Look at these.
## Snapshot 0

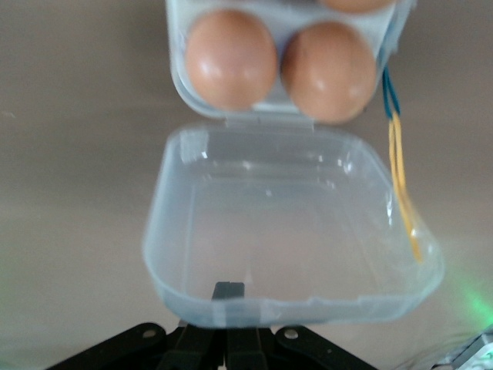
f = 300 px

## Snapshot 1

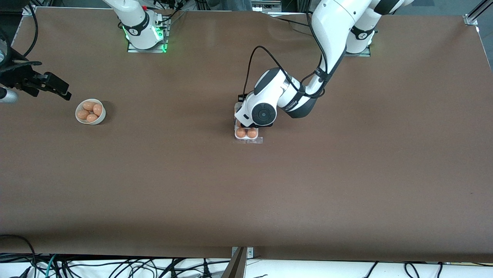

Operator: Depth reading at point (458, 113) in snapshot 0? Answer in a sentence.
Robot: Its depth is about 21.0 cm.
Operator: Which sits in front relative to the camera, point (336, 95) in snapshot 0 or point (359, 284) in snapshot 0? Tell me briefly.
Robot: point (336, 95) in snapshot 0
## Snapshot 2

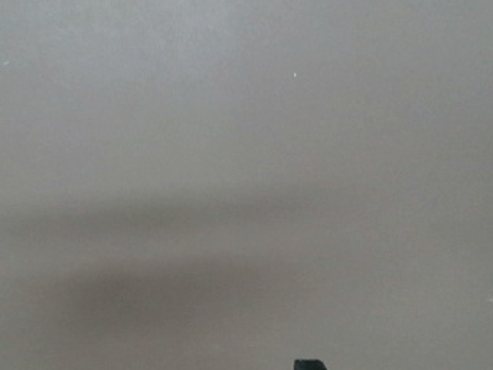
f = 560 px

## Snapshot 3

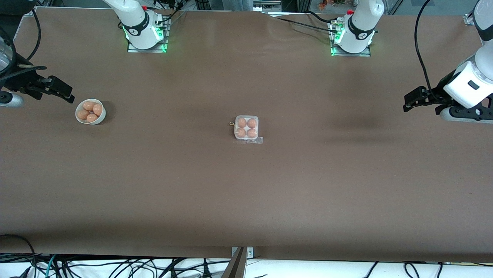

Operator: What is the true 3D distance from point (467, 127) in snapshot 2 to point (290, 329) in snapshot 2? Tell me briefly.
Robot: About 26.7 cm.
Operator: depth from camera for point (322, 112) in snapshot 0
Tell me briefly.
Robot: Close to 14.1 cm.
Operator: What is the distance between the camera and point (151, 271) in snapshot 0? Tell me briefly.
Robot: About 24.0 cm.
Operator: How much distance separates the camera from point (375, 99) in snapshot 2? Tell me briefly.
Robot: Depth: 56.4 cm.
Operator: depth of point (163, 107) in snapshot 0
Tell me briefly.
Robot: Maybe 19.2 cm.
